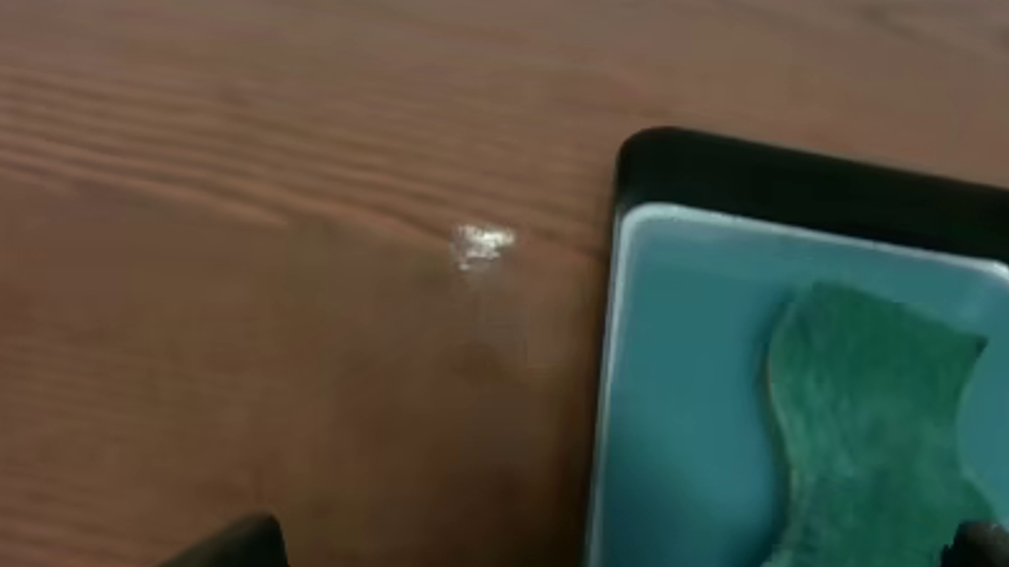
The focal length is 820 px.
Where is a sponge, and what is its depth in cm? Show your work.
Pixel: (876, 447)
Edges: (786, 477), (989, 503)
Apparent size = sqrt((989 - 786)^2 + (503 - 477)^2) = 205 px
Actual size ≈ 6.1 cm
Distance from the camera = focal length * actual size / apparent size = 820 * 6.1 / 205 = 24.4 cm
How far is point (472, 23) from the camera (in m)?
0.404
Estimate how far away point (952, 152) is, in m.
0.401
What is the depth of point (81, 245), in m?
0.276
